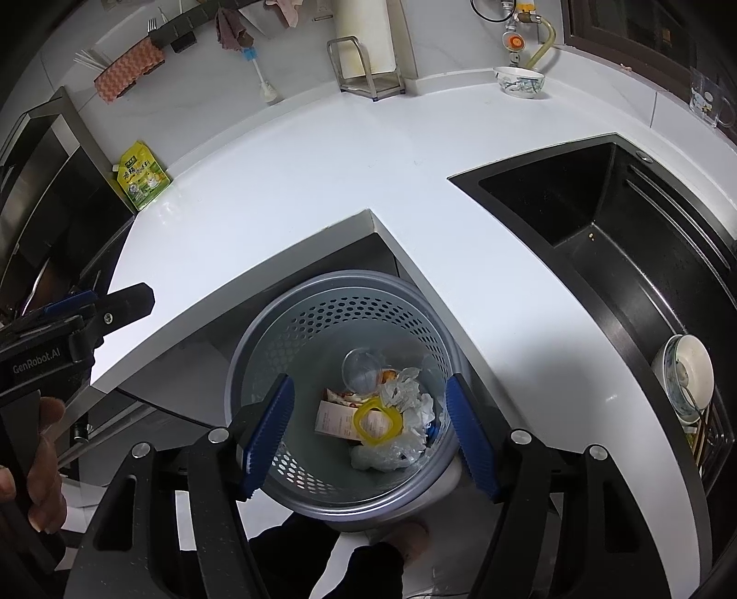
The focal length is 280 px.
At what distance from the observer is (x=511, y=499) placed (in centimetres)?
5.2

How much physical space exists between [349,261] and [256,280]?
0.385 ft

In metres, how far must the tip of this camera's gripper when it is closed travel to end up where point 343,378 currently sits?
0.38

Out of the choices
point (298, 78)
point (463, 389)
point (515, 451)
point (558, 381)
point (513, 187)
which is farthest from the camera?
point (298, 78)

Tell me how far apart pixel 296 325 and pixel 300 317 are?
1.4cm

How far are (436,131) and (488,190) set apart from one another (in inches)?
6.16

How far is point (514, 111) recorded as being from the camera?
37.2cm

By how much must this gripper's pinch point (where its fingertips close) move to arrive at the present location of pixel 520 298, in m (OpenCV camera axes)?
(0.114, -0.048, 0.065)

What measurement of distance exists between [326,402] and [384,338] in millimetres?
151

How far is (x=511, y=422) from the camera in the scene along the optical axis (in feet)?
0.55

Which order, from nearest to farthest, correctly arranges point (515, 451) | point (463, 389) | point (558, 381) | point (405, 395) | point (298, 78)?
point (515, 451), point (463, 389), point (558, 381), point (405, 395), point (298, 78)

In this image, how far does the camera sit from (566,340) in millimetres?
168

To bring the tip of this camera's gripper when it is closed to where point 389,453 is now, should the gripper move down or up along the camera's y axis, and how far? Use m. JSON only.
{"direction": "down", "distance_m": 0.174}

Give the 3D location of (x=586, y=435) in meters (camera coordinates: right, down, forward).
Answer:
(0.142, 0.079, 0.132)

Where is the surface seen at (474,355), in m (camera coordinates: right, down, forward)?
(0.076, 0.030, 0.195)

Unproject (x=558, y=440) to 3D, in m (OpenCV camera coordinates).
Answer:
(0.119, 0.080, 0.138)

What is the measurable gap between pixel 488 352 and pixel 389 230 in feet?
0.48

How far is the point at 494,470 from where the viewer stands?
6.6 cm

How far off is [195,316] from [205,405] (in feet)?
0.91

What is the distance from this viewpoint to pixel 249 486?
0.211 feet

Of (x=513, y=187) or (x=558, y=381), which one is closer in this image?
(x=558, y=381)

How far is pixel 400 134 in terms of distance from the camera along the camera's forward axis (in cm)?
37.2

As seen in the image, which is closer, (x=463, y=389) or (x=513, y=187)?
(x=463, y=389)

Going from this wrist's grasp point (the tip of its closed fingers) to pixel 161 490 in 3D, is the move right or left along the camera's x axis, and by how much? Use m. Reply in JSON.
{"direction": "left", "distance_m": 0.063}

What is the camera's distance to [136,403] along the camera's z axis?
372 millimetres

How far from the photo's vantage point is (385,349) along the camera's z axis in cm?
45.7

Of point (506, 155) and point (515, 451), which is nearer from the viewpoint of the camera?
point (515, 451)
